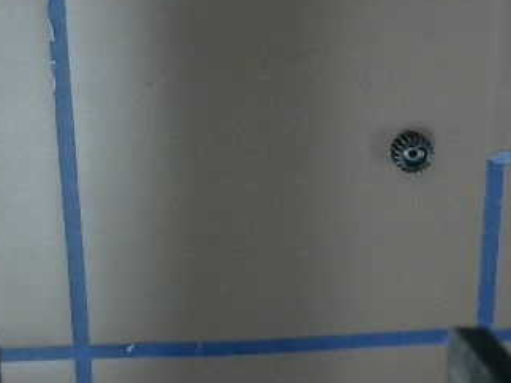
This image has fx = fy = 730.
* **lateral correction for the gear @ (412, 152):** right
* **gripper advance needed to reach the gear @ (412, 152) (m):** 0.250
